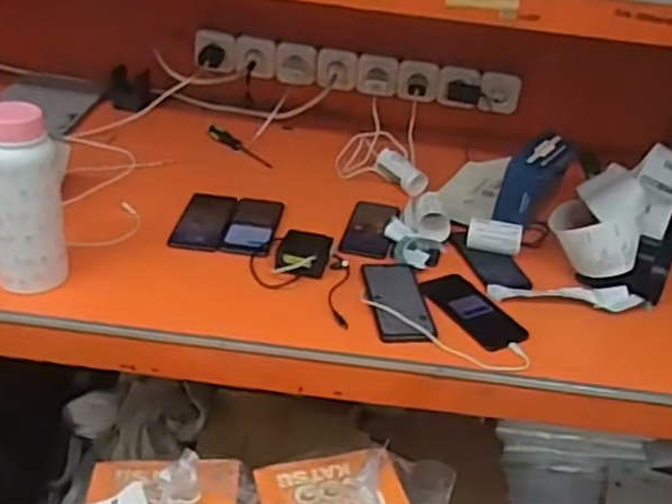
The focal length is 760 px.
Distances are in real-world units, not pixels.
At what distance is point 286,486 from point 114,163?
0.68 m

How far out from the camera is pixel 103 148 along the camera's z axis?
138.2 centimetres

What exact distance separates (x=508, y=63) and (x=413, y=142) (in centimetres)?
25.1

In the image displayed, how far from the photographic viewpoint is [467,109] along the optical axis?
1497mm

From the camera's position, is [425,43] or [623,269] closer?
[623,269]

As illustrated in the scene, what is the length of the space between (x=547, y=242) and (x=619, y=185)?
0.512 ft

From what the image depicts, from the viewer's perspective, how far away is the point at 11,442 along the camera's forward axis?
4.711 ft

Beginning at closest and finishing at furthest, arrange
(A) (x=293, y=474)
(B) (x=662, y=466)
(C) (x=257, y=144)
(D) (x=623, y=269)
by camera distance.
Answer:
(A) (x=293, y=474) < (D) (x=623, y=269) < (C) (x=257, y=144) < (B) (x=662, y=466)

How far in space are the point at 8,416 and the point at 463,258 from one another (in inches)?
35.03

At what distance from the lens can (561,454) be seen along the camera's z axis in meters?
1.55

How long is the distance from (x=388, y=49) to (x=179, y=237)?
60.0cm

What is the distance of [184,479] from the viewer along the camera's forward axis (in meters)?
0.80

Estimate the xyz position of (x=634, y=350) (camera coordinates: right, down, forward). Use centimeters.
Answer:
(40.7, 13.4, 101.9)

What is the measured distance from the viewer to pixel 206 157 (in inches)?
54.77

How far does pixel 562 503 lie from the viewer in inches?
57.21

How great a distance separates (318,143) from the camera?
4.816 ft

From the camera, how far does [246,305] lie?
3.382ft

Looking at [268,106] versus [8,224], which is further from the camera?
[268,106]

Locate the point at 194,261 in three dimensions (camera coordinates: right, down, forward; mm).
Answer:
(-201, 13, 1106)

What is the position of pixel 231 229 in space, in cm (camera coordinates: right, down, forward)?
(-15.8, -3.5, 117.2)

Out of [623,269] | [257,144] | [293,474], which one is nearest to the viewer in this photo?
[293,474]

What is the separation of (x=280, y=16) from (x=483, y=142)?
1.507 ft

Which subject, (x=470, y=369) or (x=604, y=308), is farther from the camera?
(x=604, y=308)
